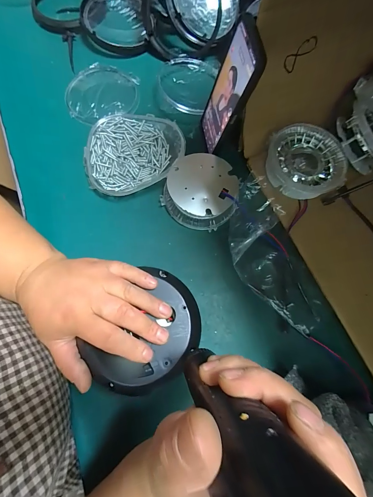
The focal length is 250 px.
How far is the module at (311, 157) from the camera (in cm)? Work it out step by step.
Opposite edges: (265, 163), (348, 163)
Physical size parallel to the image plane ≈ 12.4 cm
Size in the image = 348 − 265 = 83 px
Distance from the camera = focal length × physical size ÷ size in the image = 250 × 12.4 ÷ 83 = 37.3 cm
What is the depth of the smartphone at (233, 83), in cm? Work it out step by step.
Opposite edges: (256, 27), (209, 153)
Physical size parallel to the image plane ≈ 18.0 cm
Size in the image = √((256 − 209)² + (153 − 27)²) = 134 px
Distance from the camera = focal length × physical size ÷ size in the image = 250 × 18.0 ÷ 134 = 33.6 cm
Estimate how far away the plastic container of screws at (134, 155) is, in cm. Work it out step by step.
Opposite edges: (83, 154), (184, 154)
Physical size parallel to the image plane ≈ 15.3 cm
Size in the image = 184 − 83 = 101 px
Distance from the camera = focal length × physical size ÷ size in the image = 250 × 15.3 ÷ 101 = 37.9 cm
